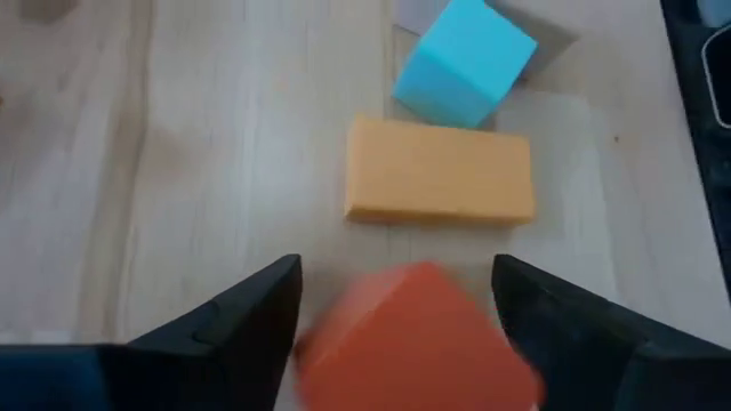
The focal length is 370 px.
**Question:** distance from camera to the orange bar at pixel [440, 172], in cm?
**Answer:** 11.3 cm.

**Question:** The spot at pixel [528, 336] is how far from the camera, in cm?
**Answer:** 8.8 cm.

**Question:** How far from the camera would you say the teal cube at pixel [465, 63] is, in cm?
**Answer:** 10.6 cm.

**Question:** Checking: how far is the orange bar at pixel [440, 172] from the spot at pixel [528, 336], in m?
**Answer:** 0.051 m.

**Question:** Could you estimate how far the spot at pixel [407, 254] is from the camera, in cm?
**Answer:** 12.2 cm.

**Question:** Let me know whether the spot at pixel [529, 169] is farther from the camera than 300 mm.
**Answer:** No.

